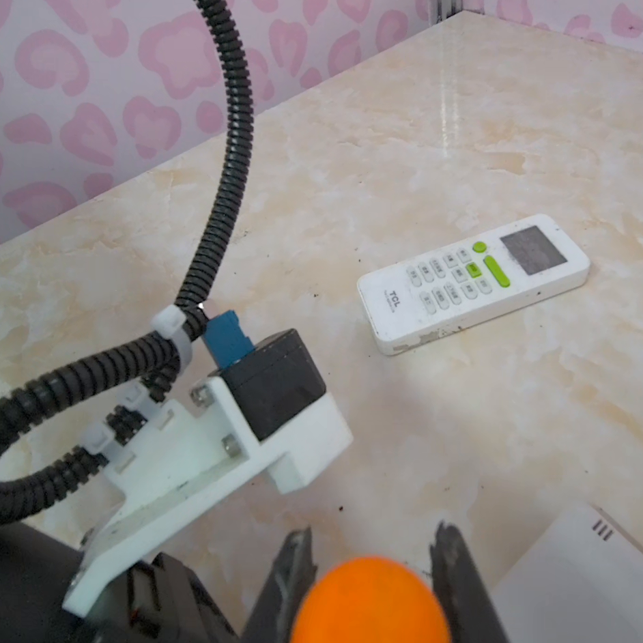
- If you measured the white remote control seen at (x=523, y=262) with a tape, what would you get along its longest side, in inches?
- 5.5 in
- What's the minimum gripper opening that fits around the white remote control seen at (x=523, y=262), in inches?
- 2.2 in
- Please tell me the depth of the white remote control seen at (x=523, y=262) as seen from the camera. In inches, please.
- 11.3 in
